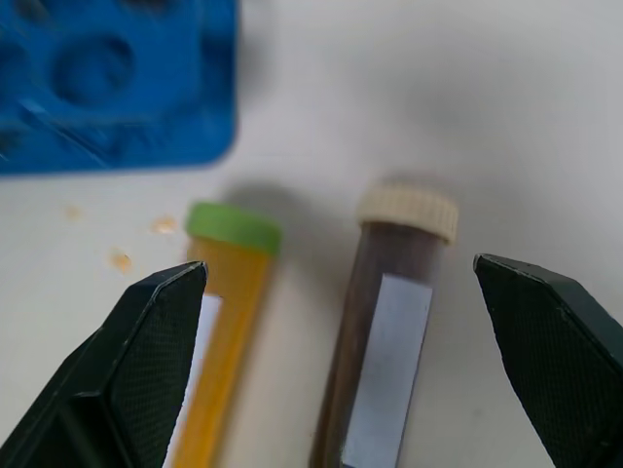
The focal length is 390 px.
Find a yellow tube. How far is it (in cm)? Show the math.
Pixel: (216, 341)
Edges: (221, 436), (234, 208)
Size in pixels = √((234 − 221)² + (436 − 208)²) = 228 px
Physical size ≈ 7.6 cm
Depth = focal length × physical size ÷ size in pixels = 390 × 7.6 ÷ 228 = 13.0 cm
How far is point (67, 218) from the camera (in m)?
0.152
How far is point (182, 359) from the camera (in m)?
0.082
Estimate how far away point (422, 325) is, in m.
0.117
